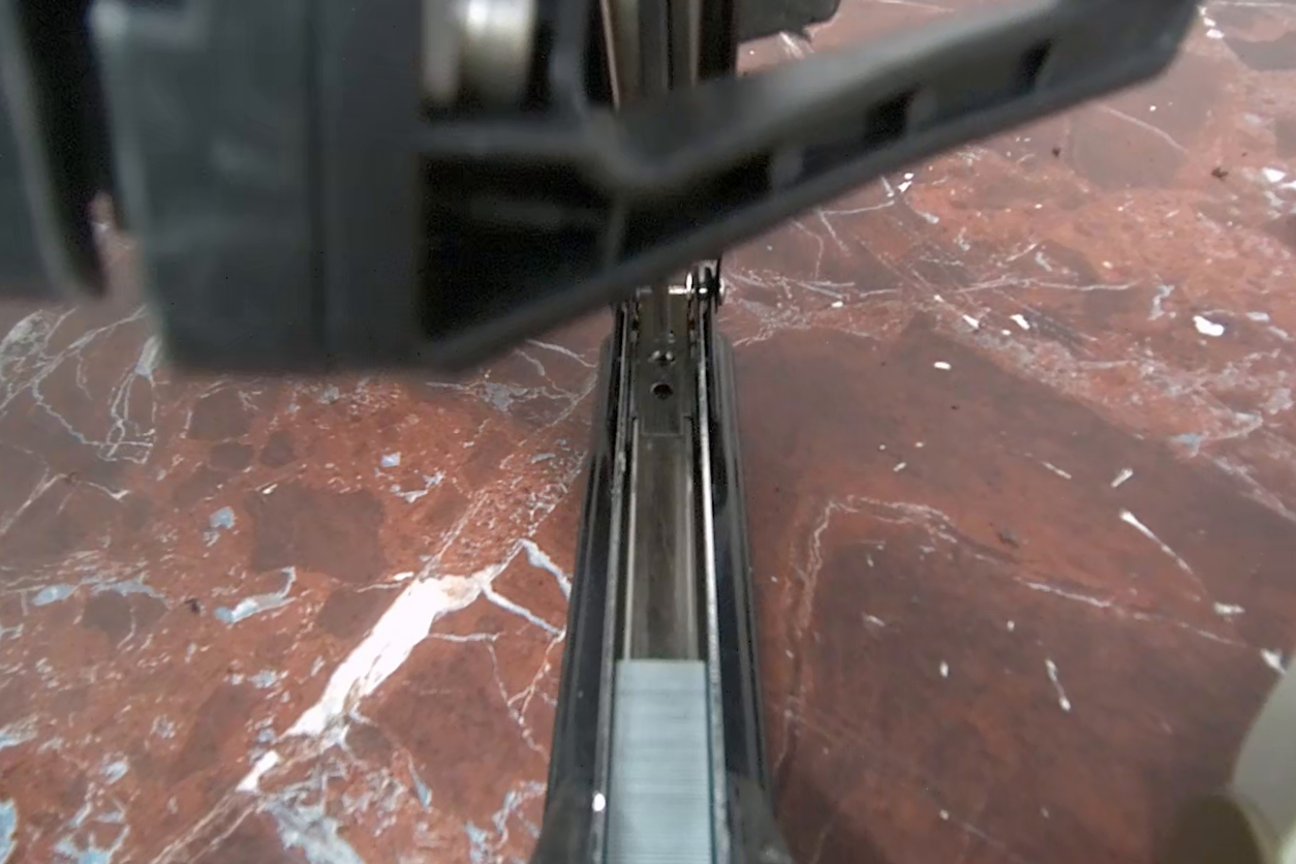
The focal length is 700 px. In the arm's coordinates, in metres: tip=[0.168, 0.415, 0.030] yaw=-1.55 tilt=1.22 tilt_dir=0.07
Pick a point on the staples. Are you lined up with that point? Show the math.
Staples: at (660, 777)
Where the gripper would land, going straight down: (656, 853)
Gap right in the picture: about 0.005 m
Gap up in the picture: about -0.002 m
Picture right, in the arm's axes = (cos(yaw), sin(yaw)) = (cos(-1.55), sin(-1.55)) = (0.021, -1.000)
Picture up, in the arm's axes = (-sin(yaw), cos(yaw)) = (1.000, 0.021)
Move = gap right * picture right + gap up * picture up = 0.005 * (0.021, -1.000) + (-0.002) * (1.000, 0.021) = (-0.002, -0.005) m
New position = tip + move = (0.168, 0.415) + (-0.002, -0.005) = (0.166, 0.410) m
Distance to move = sqrt((-0.002)^2 + (-0.005)^2) = 0.005 m
Lined up (within 0.02 m)? 0.005 < 0.02, so yes
